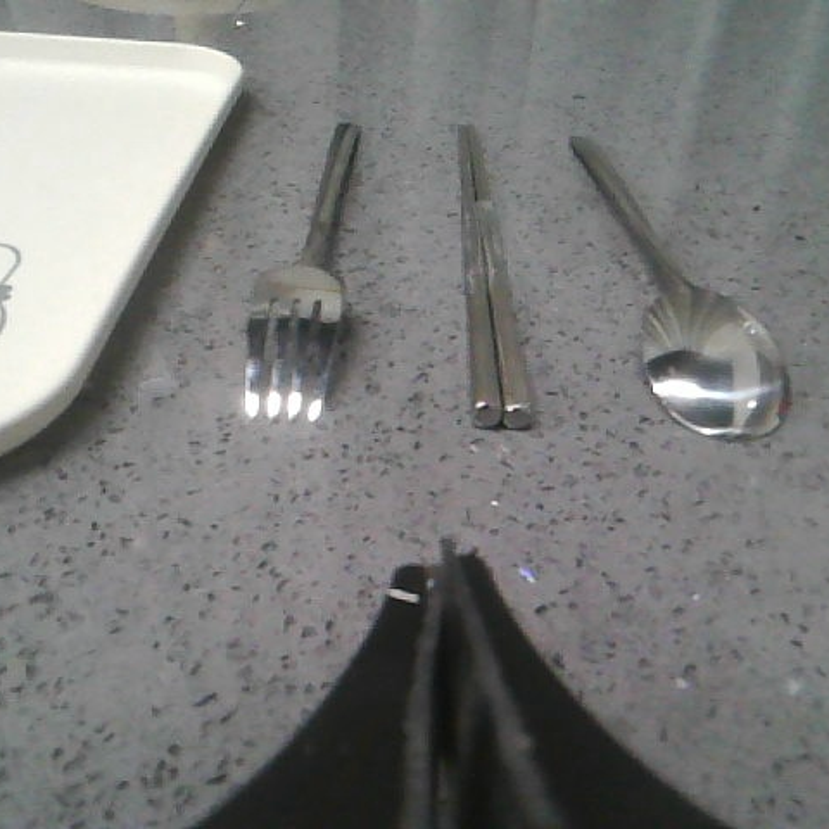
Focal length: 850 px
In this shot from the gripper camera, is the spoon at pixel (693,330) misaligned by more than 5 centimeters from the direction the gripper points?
yep
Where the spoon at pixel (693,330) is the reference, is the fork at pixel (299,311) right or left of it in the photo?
left
